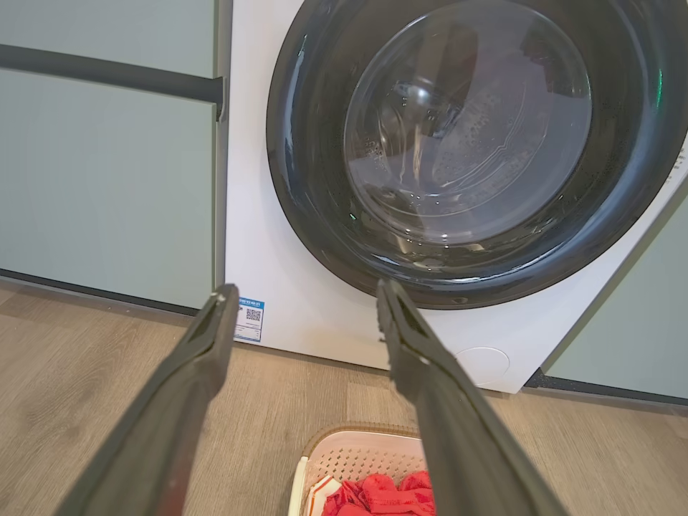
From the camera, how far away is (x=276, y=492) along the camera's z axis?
0.52m

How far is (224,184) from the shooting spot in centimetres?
50.9

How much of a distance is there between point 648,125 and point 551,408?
0.60 m

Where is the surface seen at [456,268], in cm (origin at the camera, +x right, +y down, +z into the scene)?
(16.7, 1.6, 54.0)

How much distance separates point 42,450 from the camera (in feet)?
1.61

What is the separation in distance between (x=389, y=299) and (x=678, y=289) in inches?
29.38

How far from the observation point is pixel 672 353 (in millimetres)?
693

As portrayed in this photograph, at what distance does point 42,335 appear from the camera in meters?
0.65

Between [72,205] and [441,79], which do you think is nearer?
[441,79]

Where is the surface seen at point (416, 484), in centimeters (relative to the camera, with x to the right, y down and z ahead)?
(10.0, 31.6, 50.0)

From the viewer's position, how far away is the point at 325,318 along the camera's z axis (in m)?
0.64

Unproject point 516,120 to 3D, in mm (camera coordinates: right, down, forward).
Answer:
(220, -177, 457)

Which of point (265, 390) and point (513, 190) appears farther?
point (265, 390)

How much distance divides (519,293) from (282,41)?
1.539 ft

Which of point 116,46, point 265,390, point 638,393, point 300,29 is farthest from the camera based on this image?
point 638,393

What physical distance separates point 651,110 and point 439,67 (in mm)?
244

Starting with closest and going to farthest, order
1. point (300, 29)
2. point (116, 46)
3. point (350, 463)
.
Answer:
point (300, 29), point (116, 46), point (350, 463)

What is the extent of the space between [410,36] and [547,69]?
6.63 inches

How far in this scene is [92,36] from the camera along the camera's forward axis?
39.7 cm

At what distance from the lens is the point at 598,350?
68.6 centimetres

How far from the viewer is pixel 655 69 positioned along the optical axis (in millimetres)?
383

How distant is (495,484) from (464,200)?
1.648 feet

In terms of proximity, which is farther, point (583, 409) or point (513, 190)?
point (583, 409)
